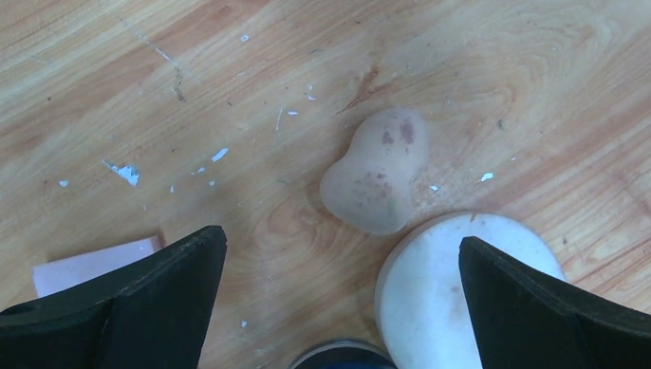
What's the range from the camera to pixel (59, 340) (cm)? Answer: 6.5 centimetres
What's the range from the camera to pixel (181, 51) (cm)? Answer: 18.7 centimetres
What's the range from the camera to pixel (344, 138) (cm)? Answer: 19.0 centimetres
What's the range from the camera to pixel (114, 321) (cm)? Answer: 8.0 centimetres
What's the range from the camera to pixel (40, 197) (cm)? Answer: 18.6 centimetres
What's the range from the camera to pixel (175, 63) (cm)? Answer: 18.7 centimetres
